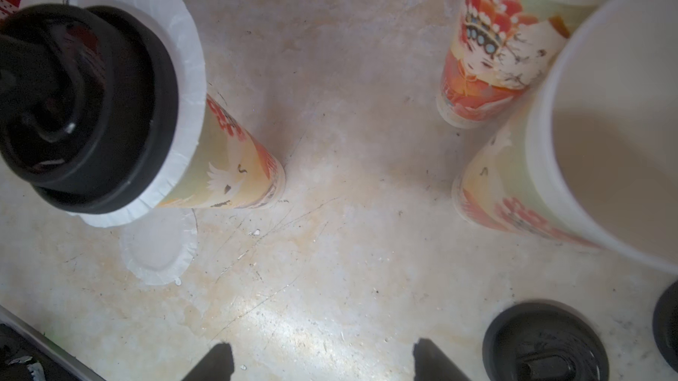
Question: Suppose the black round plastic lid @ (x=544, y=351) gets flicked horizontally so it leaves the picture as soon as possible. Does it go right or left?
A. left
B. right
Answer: B

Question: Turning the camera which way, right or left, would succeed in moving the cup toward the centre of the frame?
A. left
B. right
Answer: B

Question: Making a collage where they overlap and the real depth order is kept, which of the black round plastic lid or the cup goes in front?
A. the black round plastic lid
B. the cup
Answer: B

